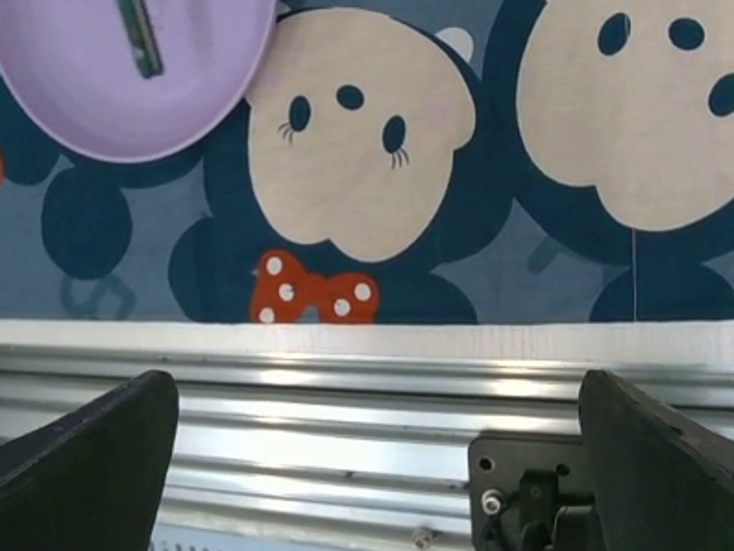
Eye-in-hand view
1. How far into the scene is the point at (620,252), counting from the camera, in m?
around 0.341 metres
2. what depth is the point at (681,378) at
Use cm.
around 34.3 centimetres
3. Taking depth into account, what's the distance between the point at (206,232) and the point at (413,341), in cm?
around 13.9 centimetres
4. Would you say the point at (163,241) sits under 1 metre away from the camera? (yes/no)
yes
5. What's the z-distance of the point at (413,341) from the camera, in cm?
around 39.2 centimetres
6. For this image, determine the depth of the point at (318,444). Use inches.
around 16.8 inches
